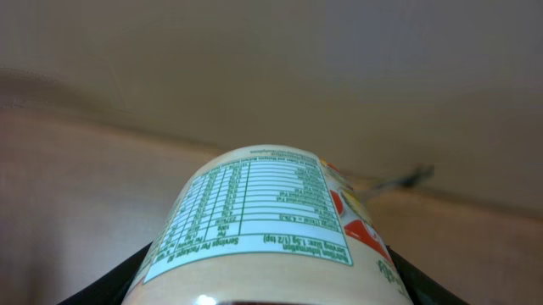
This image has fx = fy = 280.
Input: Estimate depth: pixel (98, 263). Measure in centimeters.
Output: 30.1cm
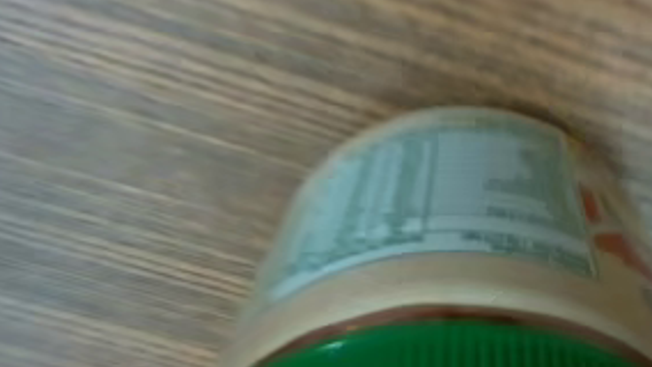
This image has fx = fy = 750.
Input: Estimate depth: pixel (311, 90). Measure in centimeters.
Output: 13.2cm
